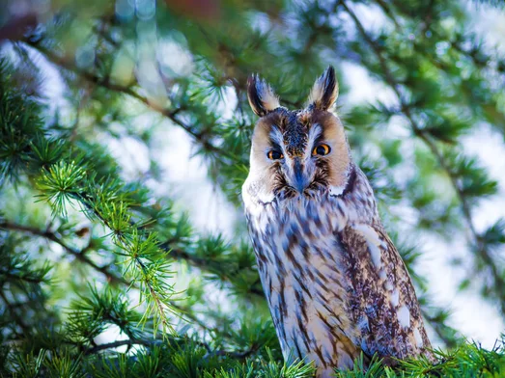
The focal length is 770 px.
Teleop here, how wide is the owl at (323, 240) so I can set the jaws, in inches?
I'd put it at 4.5 inches.
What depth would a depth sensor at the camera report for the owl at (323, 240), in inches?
That's 27.2 inches.
